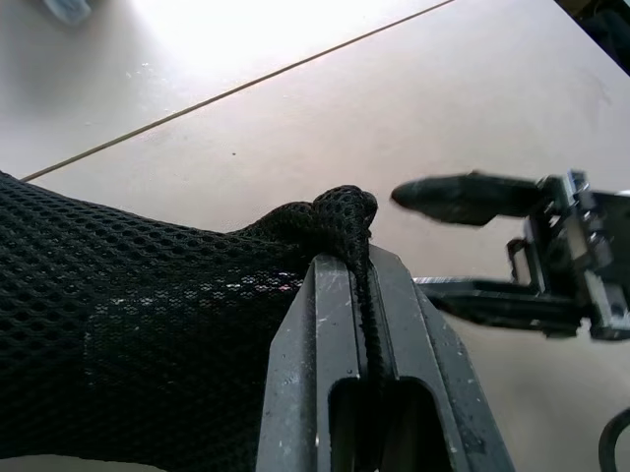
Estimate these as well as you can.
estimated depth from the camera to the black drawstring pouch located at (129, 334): 11.7 cm
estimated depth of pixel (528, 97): 42.2 cm
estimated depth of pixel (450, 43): 42.0 cm
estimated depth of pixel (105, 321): 12.1 cm
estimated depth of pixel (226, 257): 11.1 cm
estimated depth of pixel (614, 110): 45.0 cm
